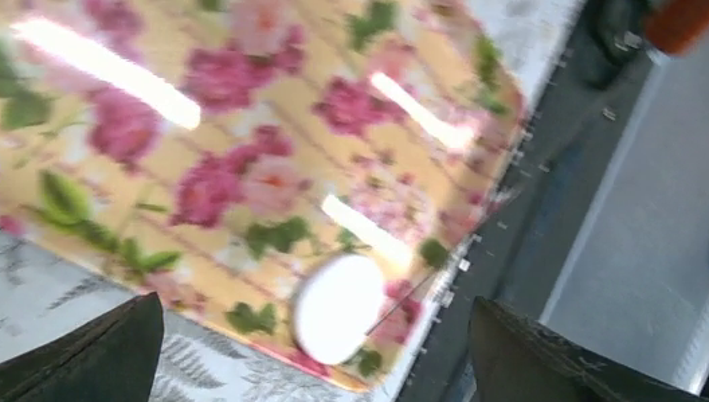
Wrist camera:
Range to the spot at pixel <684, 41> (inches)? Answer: About 6.3 in.
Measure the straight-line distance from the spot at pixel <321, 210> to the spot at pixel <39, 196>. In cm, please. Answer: It's about 13.5 cm.
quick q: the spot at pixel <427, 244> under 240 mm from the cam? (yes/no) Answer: no
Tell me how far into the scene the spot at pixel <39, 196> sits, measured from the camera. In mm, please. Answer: The depth is 216 mm.
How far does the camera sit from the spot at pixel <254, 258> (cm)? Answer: Around 28.2 cm.
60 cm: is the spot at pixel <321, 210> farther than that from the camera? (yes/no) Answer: no
